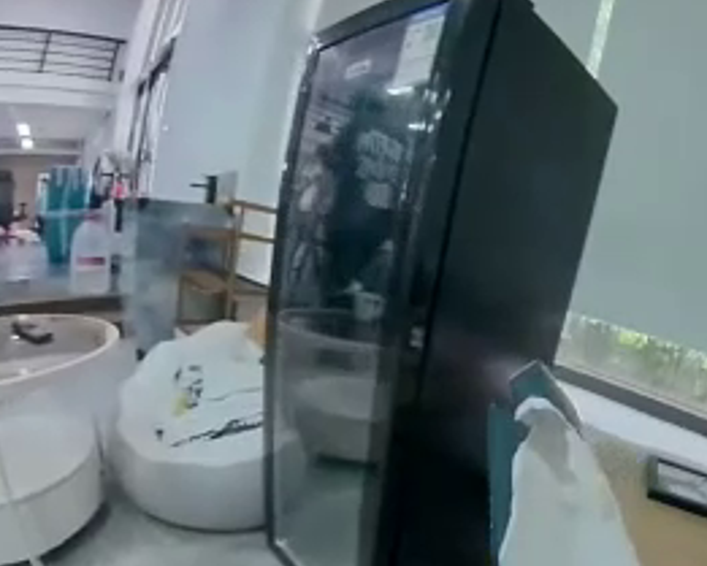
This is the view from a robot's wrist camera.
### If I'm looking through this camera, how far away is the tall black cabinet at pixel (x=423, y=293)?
47.4 centimetres

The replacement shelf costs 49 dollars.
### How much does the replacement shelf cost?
49 dollars

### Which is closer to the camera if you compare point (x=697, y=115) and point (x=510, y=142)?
Point (x=510, y=142)

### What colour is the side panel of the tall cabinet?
Black

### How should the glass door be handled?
Pull it gently by its edge or handle and avoid knocking the glass.

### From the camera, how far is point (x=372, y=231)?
53.2 centimetres

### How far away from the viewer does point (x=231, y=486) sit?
83.7 centimetres

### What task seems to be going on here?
Possibly approaching or opening the glass-door cabinet

